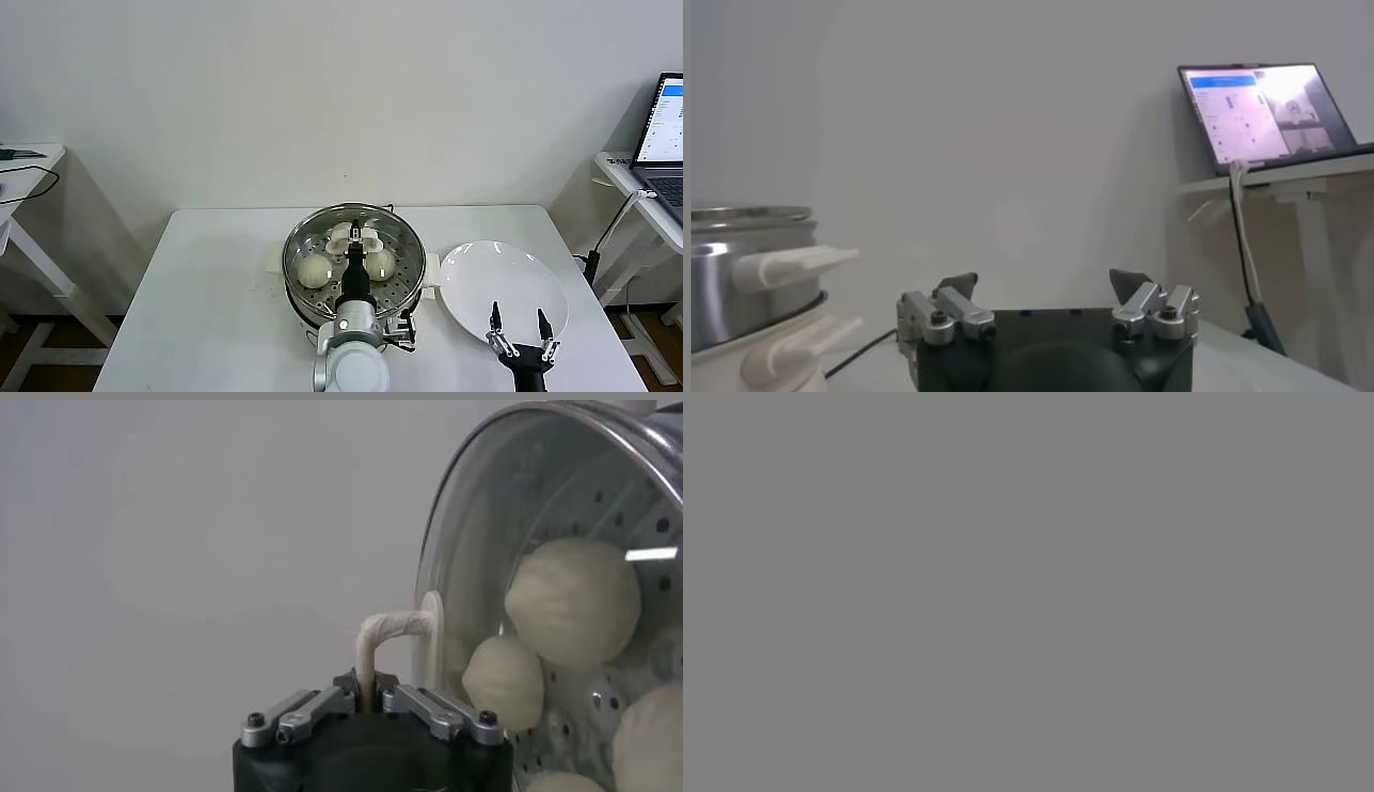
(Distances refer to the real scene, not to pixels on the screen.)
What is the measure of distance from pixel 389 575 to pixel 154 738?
0.440 m

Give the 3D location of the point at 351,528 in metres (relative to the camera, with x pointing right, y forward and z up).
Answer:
(0.013, 0.536, 0.105)

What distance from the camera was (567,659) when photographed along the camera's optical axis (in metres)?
0.201

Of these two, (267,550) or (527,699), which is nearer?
(527,699)

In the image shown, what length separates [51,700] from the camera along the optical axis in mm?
525

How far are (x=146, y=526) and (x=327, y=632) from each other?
1.014ft

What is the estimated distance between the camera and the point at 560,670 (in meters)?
0.245

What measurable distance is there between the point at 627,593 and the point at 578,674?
2.36 inches

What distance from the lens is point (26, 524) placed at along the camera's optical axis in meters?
0.505

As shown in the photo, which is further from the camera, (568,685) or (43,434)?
(43,434)

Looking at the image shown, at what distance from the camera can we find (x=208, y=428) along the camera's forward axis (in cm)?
50.5

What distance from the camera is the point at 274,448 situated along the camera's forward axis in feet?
1.688

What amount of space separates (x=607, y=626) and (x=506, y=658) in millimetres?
88

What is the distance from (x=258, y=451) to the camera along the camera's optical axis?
1.682 ft

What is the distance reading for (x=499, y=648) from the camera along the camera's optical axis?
0.901ft

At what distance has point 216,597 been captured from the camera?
1.734ft

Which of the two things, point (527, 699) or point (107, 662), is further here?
point (107, 662)

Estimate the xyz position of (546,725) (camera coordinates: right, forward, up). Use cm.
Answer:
(15.1, 25.9, -9.5)

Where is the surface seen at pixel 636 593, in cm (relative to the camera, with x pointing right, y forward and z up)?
(18.8, 22.4, 0.3)

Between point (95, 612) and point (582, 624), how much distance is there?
599 millimetres

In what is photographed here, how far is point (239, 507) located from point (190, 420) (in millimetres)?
140
